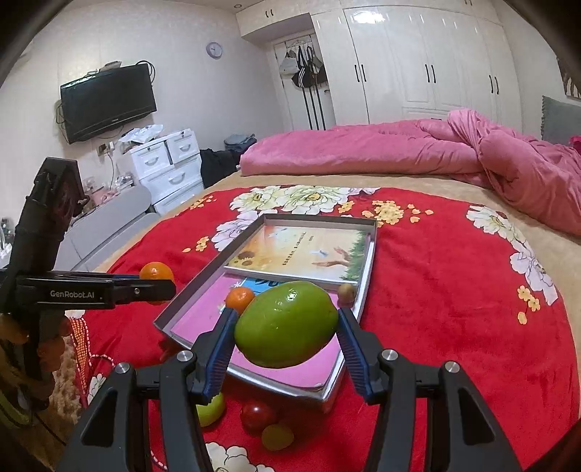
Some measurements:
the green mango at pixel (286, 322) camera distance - 9.7 cm
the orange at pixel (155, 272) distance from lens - 18.1 cm
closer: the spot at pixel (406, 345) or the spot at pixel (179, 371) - the spot at pixel (179, 371)
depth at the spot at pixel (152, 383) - 6.0 cm
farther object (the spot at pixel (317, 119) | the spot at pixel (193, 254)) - the spot at pixel (317, 119)
